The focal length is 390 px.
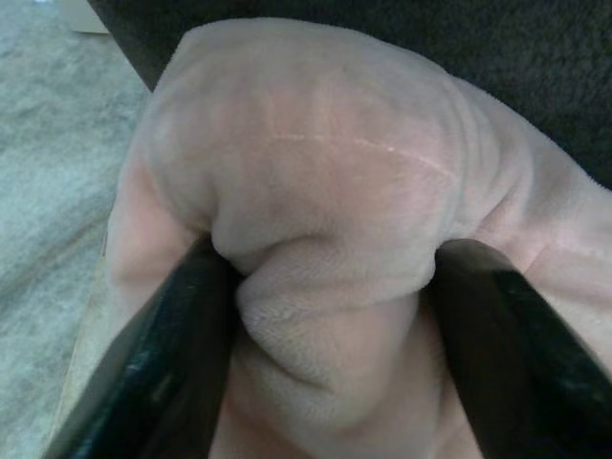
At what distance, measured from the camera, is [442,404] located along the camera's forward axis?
82mm

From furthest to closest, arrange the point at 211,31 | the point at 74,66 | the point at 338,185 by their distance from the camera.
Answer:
1. the point at 74,66
2. the point at 211,31
3. the point at 338,185

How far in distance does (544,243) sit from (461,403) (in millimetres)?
49

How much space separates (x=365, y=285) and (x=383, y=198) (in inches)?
0.61

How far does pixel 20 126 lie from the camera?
1.241 ft

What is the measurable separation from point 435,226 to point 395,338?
0.074ft

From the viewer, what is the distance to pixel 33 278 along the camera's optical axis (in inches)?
13.60

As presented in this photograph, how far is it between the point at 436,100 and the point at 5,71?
476 mm

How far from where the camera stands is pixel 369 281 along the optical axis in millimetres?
67

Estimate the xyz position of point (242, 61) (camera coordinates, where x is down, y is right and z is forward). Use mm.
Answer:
(-30, -12, 71)

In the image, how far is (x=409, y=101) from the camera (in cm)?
7.0

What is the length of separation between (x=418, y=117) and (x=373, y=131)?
0.011 meters

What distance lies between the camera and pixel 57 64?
399 mm

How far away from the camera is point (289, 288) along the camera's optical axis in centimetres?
6.7

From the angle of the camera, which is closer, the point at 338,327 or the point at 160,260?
the point at 338,327

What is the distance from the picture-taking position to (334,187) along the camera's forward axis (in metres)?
0.063

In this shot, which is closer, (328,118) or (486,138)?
(328,118)

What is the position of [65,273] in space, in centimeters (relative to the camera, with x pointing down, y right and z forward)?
(4.4, -22.2, 35.0)

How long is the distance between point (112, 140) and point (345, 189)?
0.390m

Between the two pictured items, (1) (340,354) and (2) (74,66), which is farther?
(2) (74,66)

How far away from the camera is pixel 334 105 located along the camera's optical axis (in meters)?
0.064

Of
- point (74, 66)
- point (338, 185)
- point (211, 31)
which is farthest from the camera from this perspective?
point (74, 66)

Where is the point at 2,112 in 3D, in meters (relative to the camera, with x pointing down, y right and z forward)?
(-0.111, -0.302, 0.379)
